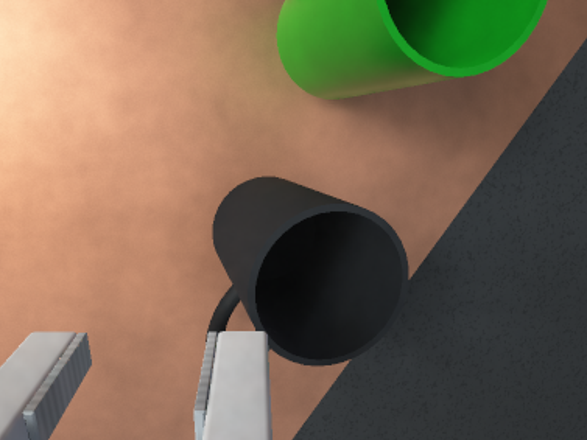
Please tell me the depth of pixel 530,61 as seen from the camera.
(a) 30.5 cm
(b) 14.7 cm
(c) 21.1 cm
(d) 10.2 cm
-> (a) 30.5 cm
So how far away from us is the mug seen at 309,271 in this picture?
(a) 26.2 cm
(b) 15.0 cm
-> (a) 26.2 cm
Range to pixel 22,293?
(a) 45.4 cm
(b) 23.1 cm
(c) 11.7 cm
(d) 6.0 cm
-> (b) 23.1 cm
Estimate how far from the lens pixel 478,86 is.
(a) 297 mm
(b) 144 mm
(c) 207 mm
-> (a) 297 mm
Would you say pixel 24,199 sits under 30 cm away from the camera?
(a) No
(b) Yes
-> (b) Yes
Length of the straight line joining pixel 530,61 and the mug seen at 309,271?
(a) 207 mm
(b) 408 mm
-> (a) 207 mm
